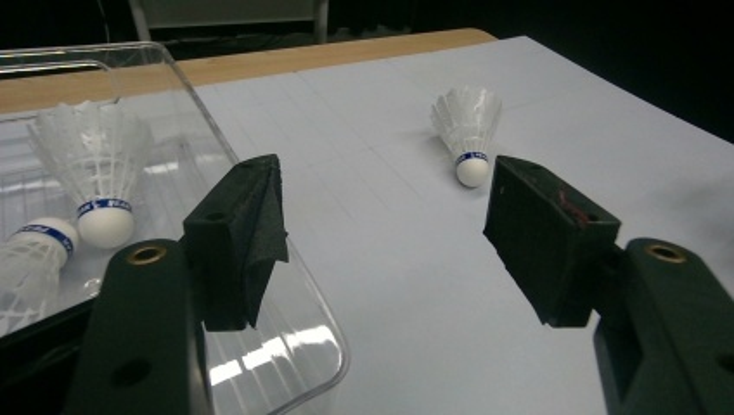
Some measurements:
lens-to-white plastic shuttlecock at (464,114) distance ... 31.1 cm
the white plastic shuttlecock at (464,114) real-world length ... 7.1 cm
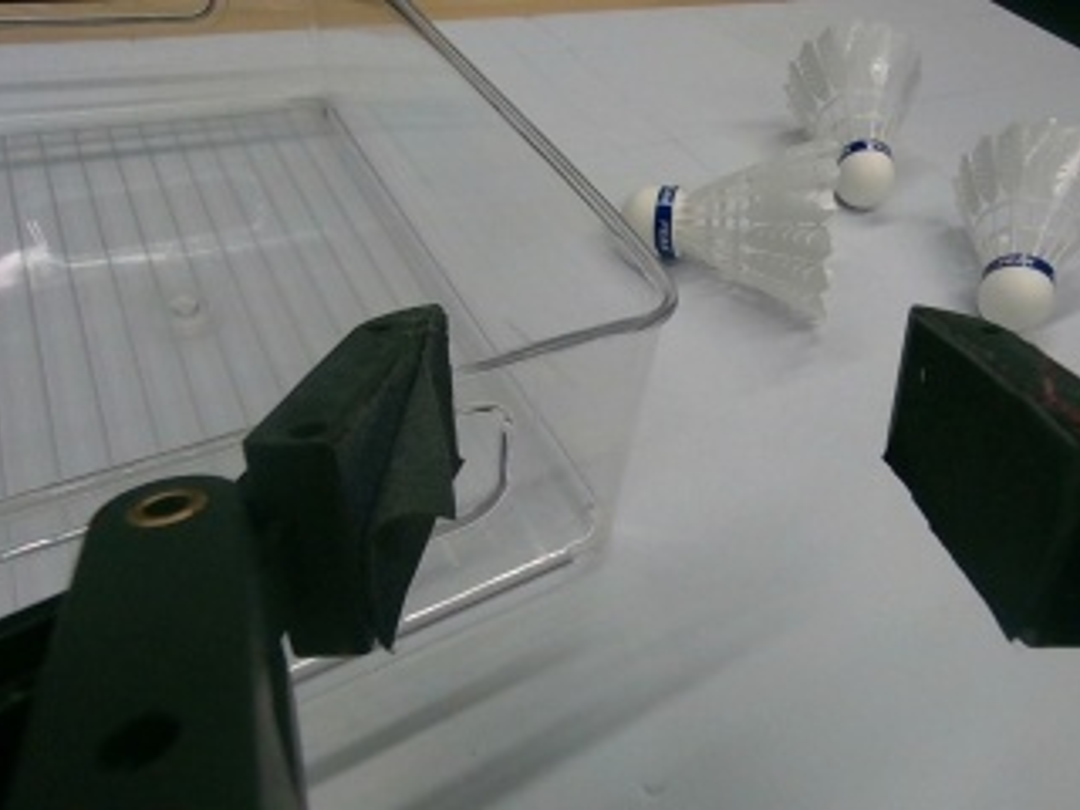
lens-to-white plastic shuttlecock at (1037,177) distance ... 27.7 cm
